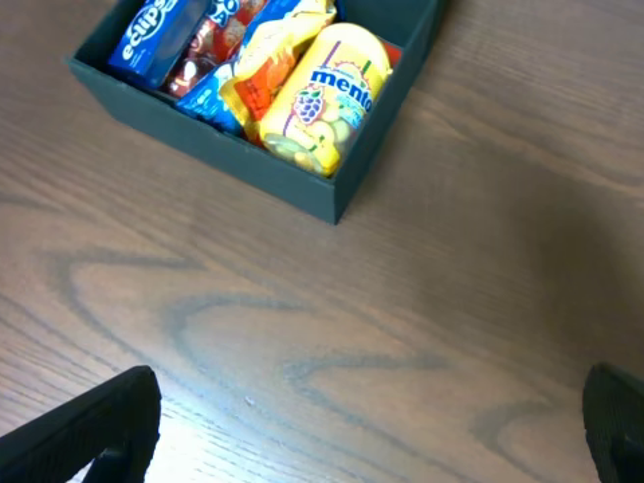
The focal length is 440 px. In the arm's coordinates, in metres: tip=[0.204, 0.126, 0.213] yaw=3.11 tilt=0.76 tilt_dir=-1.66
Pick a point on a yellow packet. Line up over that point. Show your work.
Yellow packet: pixel (293, 20)
Spot straight below the gripper: (348, 391)
Error right in the image ≈ -0.042 m
Error up in the image ≈ 0.220 m
Image right, in the arm's axes = (cos(yaw), sin(yaw)) = (cos(3.11), sin(3.11)) = (-1.000, 0.032)
Image up, in the arm's axes = (-sin(yaw), cos(yaw)) = (-0.032, -1.000)
Move = error right * image right + error up * image up = -0.042 * (-1.000, 0.032) + 0.220 * (-0.032, -1.000) = (0.035, -0.221) m
New position = tip + move = (0.204, 0.126) + (0.035, -0.221) = (0.239, -0.095) m
Length of the move = sqrt(0.035^2 + (-0.221)^2) = 0.224 m
Lined up already (within 0.02 m)? 0.224 >= 0.02, so no
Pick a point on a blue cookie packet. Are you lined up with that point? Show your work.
Blue cookie packet: pixel (164, 24)
Spot straight below the gripper: (348, 391)
Error right in the image ≈ -0.131 m
Error up in the image ≈ 0.232 m
Image right, in the arm's axes = (cos(yaw), sin(yaw)) = (cos(3.11), sin(3.11)) = (-1.000, 0.032)
Image up, in the arm's axes = (-sin(yaw), cos(yaw)) = (-0.032, -1.000)
Move = error right * image right + error up * image up = -0.131 * (-1.000, 0.032) + 0.232 * (-0.032, -1.000) = (0.124, -0.236) m
New position = tip + move = (0.204, 0.126) + (0.124, -0.236) = (0.328, -0.110) m
Length of the move = sqrt(0.124^2 + (-0.236)^2) = 0.267 m
Lined up (within 0.02 m)? 0.267 >= 0.02, so no
